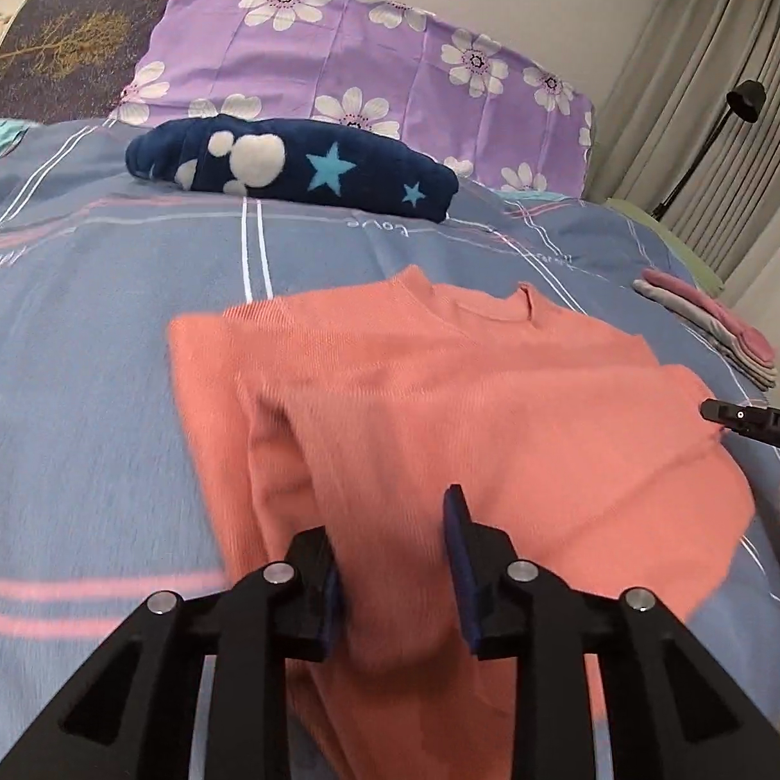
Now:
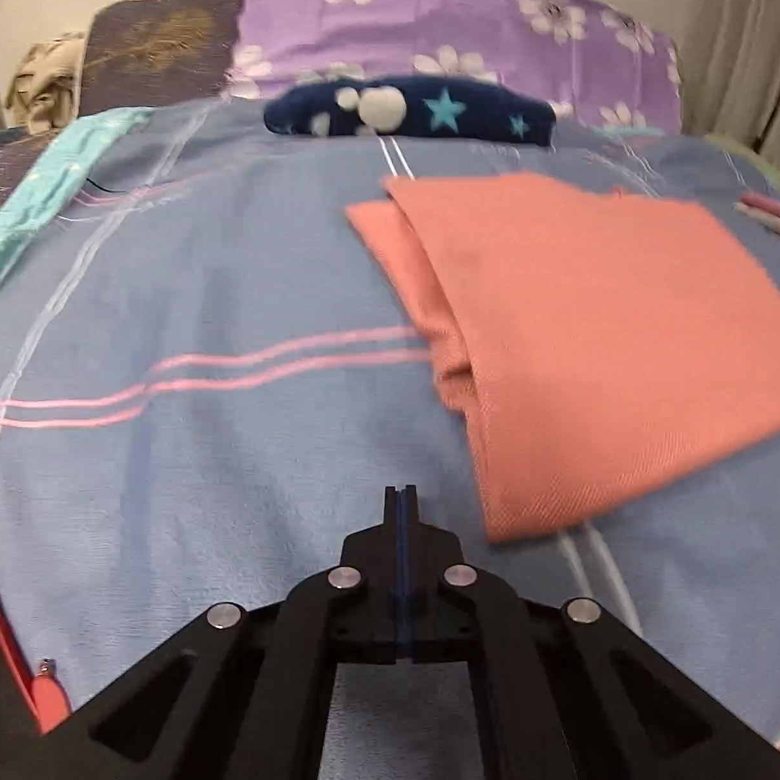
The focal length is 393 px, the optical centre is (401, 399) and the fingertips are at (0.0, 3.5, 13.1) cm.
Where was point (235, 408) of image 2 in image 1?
[34, 669]
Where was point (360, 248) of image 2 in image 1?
[171, 405]
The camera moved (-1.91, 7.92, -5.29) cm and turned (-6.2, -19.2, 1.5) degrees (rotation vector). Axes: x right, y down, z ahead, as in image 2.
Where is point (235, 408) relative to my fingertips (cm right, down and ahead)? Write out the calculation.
In image 1: (34, 669)
Lens distortion: too large to triangulate
Depth: about 15.4 cm
Right of the camera: about -6.9 cm
Down from the camera: about 0.4 cm
Offset = (right, down, depth) - fingertips = (-6.9, 0.4, 15.4) - (0.0, 3.5, 13.1) = (-6.9, -3.1, 2.3) cm
Between the fingers? no
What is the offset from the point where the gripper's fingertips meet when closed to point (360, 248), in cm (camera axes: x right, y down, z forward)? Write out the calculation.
In image 1: (171, 405)
Lens distortion: too large to triangulate
Depth: about 21.9 cm
Right of the camera: about -2.4 cm
Down from the camera: about -8.9 cm
Offset = (right, down, depth) - fingertips = (-2.4, -8.9, 21.9) - (0.0, 3.5, 13.1) = (-2.4, -12.4, 8.8) cm
Between the fingers? no
